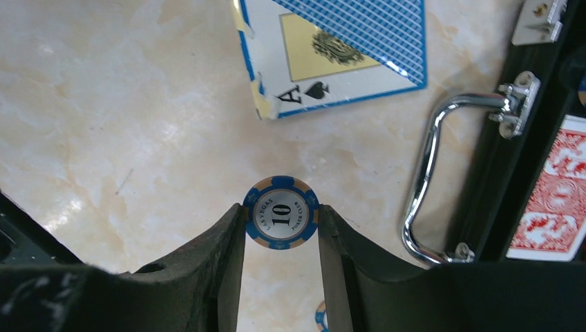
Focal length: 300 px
* **the surface at (238, 259) distance from lens (centimeters):** 10.8
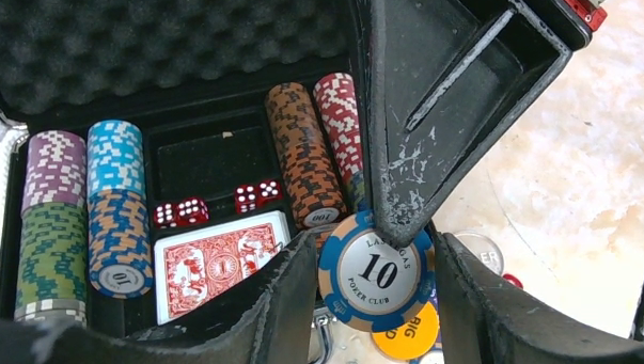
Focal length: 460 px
* **the surface at (241, 143) distance from lens (centimeters):** 41.8
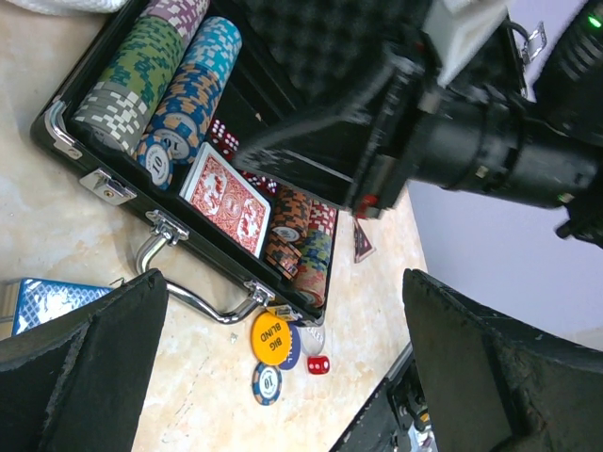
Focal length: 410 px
* **the surface at (282, 219) distance from lens (centimeters):** 37.9
